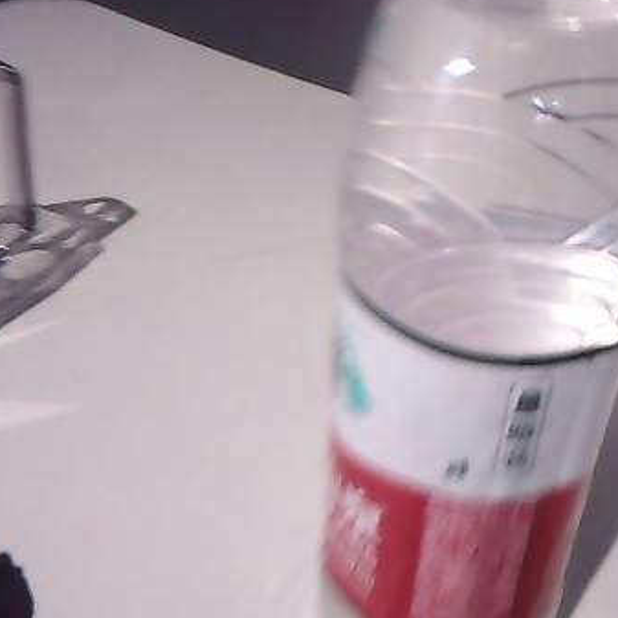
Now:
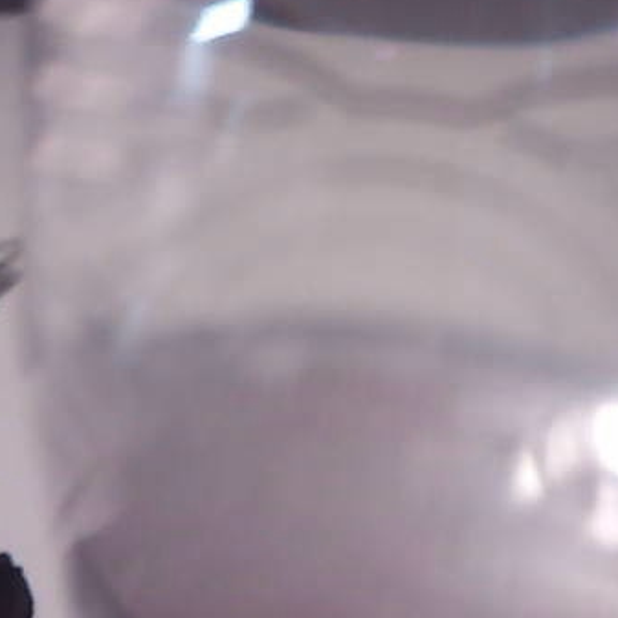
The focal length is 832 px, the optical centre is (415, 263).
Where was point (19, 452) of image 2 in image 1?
[154, 348]
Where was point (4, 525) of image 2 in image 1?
[159, 395]
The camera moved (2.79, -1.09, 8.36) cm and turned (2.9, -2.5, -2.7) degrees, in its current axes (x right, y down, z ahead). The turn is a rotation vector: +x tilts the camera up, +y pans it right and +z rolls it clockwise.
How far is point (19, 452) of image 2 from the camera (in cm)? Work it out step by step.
Match in image 1: (154, 348)
Lens distortion: small
Corrected for the turn = (154, 348) rotated by (-2.9, 2.5, 2.7) degrees = (187, 378)
Parallax in x = 187 - 19 = 168 px
Pixels from centre = 187 - 415 = -228 px
Depth = (focal length * move right - pixels from centre * move ahead) / parallax = (832 * 2.79 - (-228) * 8.36) / 168 = (2321.28 - (-1906.08)) / 168 = 4227.36 / 168 = 25.2 cm
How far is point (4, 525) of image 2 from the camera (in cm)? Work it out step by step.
Match in image 1: (159, 395)
Lens distortion: small
Corrected for the turn = (159, 395) rotated by (-2.9, 2.5, 2.7) degrees = (189, 425)
Parallax in x = 189 - 4 = 185 px
Pixels from centre = 189 - 415 = -226 px
Depth = (focal length * move right - pixels from centre * move ahead) / parallax = (832 * 2.79 - (-226) * 8.36) / 185 = (2321.28 - (-1889.36)) / 185 = 4210.64 / 185 = 22.8 cm
